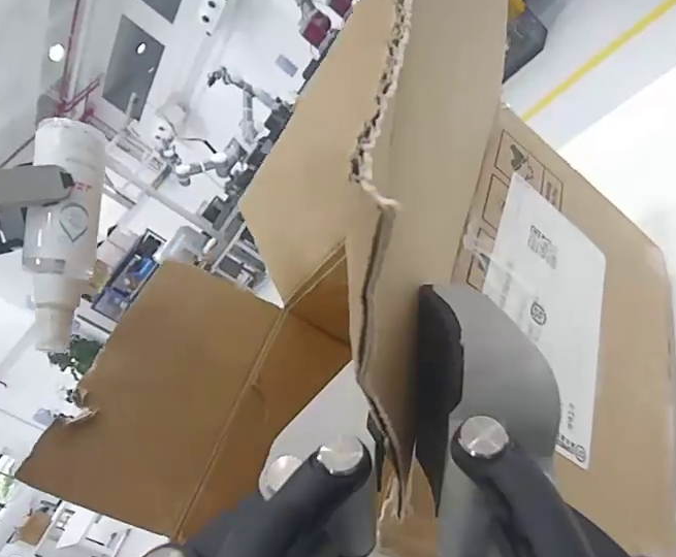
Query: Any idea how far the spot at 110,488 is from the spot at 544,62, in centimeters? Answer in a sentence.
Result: It comes to 243.0 cm.
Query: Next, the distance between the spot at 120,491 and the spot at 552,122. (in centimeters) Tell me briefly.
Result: Best guess: 192.1 cm.
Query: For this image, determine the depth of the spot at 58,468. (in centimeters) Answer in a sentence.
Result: I'd estimate 36.6 cm.
